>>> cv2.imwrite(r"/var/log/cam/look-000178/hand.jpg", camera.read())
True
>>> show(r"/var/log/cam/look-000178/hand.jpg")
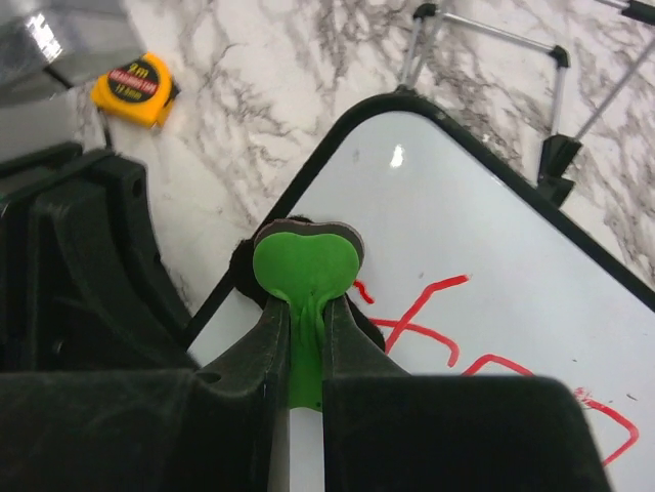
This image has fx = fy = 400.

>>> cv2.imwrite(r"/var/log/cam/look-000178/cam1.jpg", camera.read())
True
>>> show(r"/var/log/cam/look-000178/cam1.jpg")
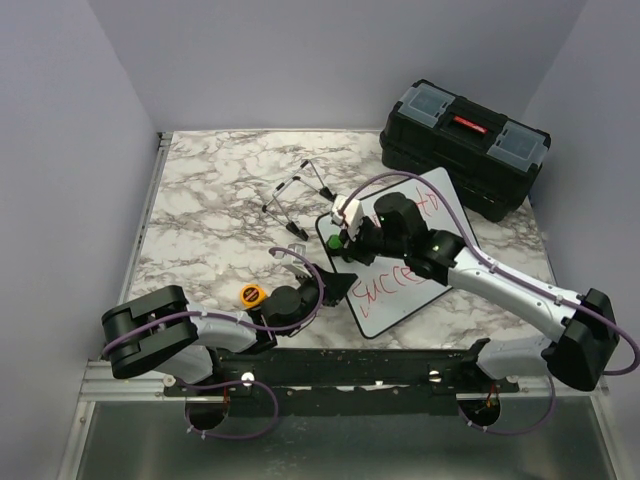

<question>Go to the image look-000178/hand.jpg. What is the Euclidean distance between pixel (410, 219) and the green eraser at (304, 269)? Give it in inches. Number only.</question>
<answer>1.6</answer>
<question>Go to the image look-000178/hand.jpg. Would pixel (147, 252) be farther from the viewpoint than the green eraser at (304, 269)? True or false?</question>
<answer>True</answer>
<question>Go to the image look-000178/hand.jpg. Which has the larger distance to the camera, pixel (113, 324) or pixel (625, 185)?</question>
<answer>pixel (625, 185)</answer>
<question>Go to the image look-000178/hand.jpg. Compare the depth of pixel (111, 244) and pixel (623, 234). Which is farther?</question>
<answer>pixel (623, 234)</answer>
